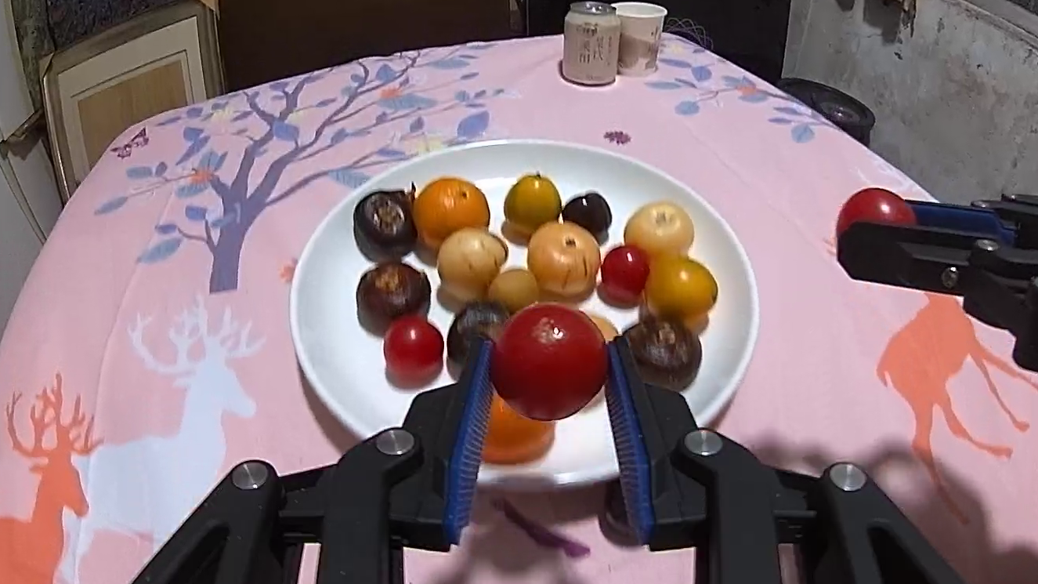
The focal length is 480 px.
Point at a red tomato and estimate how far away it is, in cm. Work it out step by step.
Location: (547, 352)
Opposite edges: (538, 419), (561, 305)
Apparent size = √((561 - 538)² + (419 - 305)²) = 116 px
True size ≈ 2.8 cm
Distance = focal length × true size / apparent size = 480 × 2.8 / 116 = 11.6 cm
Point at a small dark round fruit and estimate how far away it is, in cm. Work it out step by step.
Location: (586, 210)
Opposite edges: (569, 200), (611, 225)
Apparent size = √((611 - 569)² + (225 - 200)²) = 49 px
True size ≈ 3.1 cm
Distance = focal length × true size / apparent size = 480 × 3.1 / 49 = 30.4 cm
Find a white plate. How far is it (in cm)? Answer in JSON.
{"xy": [342, 359], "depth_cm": 22.4}
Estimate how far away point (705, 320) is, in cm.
25.9
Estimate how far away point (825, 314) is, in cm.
27.6
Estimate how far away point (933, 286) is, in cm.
10.0
